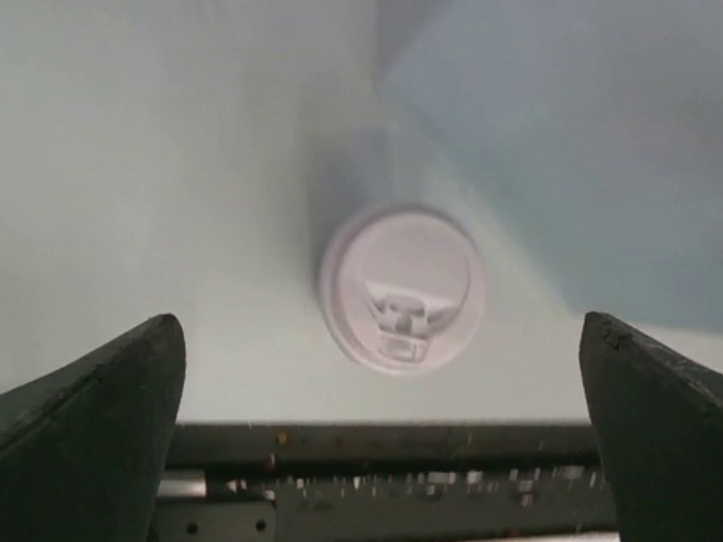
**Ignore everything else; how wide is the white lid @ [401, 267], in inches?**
My estimate is 3.4 in.

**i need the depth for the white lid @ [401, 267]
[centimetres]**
Depth: 34.2 cm.

